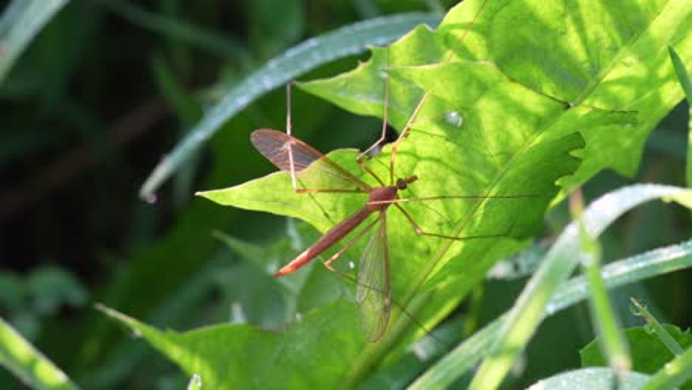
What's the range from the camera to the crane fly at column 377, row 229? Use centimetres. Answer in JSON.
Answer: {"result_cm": 18.2}
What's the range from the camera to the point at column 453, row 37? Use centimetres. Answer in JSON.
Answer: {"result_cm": 16.9}
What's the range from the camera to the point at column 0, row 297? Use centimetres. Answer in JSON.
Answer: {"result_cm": 25.2}
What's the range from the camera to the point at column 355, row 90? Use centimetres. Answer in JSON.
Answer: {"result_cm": 18.3}
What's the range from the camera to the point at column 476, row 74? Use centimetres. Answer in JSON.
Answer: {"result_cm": 16.7}
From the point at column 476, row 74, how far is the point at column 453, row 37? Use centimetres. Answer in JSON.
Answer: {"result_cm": 0.6}
